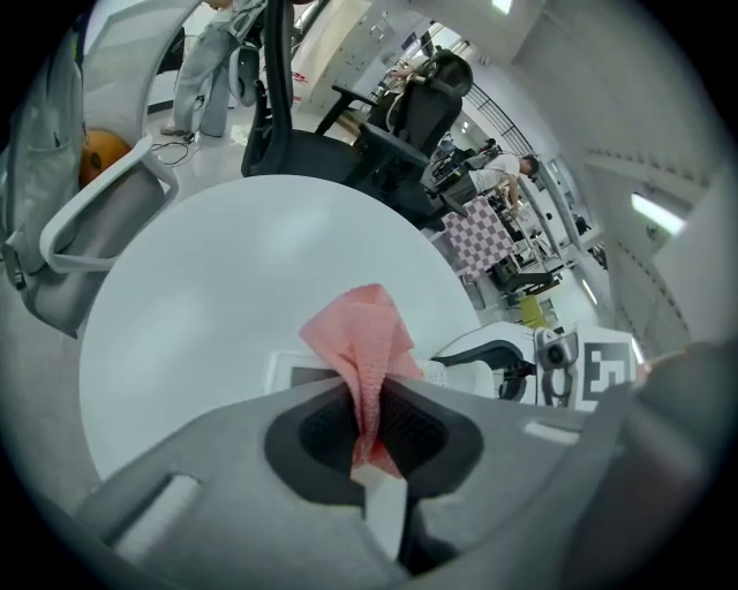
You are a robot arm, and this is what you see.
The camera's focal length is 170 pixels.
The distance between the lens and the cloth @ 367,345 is 96 mm.
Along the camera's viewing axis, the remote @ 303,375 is 107 mm out.
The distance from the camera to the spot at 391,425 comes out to 85 mm.
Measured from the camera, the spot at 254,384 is 91 mm away.
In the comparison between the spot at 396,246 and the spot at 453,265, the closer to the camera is the spot at 396,246.
